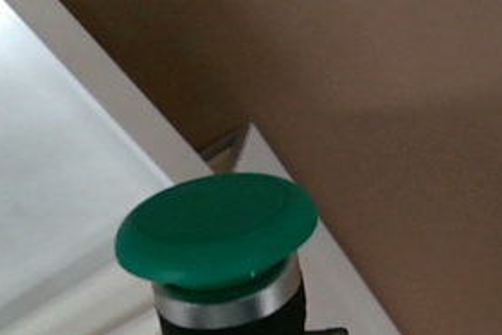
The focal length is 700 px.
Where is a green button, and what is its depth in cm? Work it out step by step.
Position in the image: (218, 231)
Edges: (117, 233), (312, 233)
Size in the image = 312 − 117 = 195 px
Physical size ≈ 3.6 cm
Distance from the camera = focal length × physical size / size in the image = 700 × 3.6 / 195 = 12.9 cm
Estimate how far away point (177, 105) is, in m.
0.512
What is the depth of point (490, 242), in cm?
53.7
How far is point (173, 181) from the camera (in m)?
0.390
